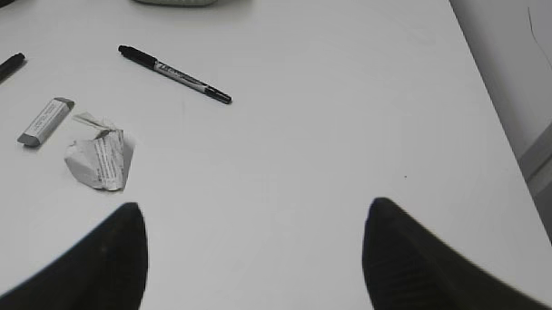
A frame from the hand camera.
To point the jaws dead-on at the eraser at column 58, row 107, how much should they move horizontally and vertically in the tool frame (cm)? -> 18.2cm left; 7.0cm down
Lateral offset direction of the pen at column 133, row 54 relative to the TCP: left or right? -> left
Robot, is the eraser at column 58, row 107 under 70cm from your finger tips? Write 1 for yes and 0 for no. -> 1
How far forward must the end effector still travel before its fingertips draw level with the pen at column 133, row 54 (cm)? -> 37.4cm
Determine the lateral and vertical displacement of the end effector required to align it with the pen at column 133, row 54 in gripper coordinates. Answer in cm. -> 12.6cm left; 3.8cm down
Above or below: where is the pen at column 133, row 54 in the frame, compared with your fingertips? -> above
